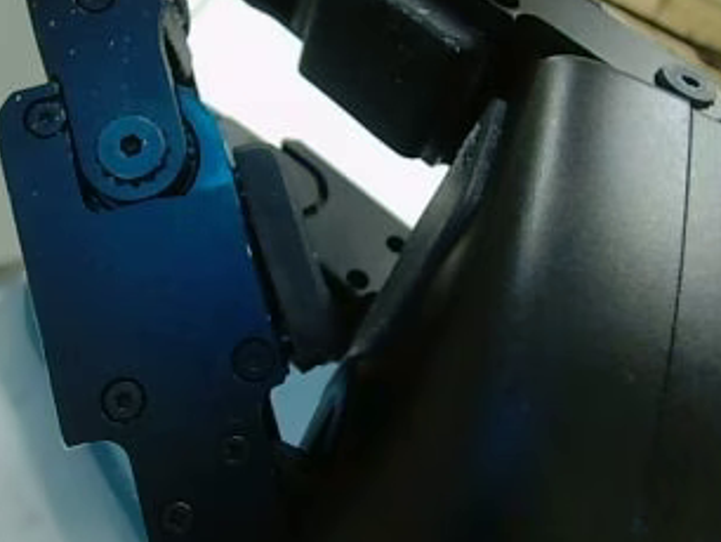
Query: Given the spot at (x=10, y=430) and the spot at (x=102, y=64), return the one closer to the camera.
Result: the spot at (x=102, y=64)
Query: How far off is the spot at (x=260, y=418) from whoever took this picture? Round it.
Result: 0.07 m
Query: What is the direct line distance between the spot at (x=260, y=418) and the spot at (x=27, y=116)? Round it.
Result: 0.04 m
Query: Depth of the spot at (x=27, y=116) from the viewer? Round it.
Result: 0.07 m
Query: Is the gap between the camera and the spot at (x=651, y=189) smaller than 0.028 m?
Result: no
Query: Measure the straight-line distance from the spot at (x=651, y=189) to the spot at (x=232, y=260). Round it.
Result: 0.04 m
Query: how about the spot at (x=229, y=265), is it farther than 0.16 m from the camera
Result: no
